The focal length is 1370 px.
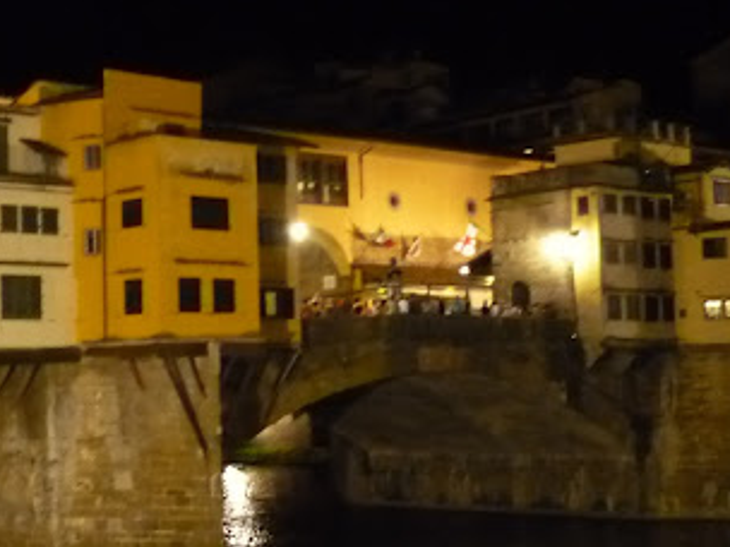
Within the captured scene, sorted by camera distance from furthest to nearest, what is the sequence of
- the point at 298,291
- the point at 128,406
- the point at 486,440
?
the point at 486,440
the point at 298,291
the point at 128,406

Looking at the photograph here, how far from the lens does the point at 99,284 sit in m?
36.8

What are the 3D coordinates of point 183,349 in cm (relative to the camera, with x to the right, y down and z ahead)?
(-439, 183, 3290)

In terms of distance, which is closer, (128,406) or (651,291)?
(128,406)

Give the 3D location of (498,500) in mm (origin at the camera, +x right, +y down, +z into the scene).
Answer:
(5458, 9335, 56547)

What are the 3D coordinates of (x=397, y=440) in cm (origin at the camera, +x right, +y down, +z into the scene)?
(137, 714, 5855)

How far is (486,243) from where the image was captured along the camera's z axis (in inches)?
2204

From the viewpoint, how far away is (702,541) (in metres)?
47.9

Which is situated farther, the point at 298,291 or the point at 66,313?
the point at 298,291

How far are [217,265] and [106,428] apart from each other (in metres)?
6.25

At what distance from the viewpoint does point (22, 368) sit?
108 ft

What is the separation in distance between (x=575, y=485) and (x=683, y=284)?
8.97m

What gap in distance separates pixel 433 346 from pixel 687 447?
40.5 feet

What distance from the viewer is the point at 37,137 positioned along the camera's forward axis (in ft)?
123

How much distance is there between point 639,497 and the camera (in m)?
52.8

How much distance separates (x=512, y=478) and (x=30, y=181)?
27314mm

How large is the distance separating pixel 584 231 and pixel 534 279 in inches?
106

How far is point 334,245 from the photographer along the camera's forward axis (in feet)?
163

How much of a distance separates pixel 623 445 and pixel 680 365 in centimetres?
372

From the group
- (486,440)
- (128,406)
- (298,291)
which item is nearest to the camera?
(128,406)

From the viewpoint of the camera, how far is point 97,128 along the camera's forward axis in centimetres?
3707

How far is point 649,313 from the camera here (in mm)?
53377
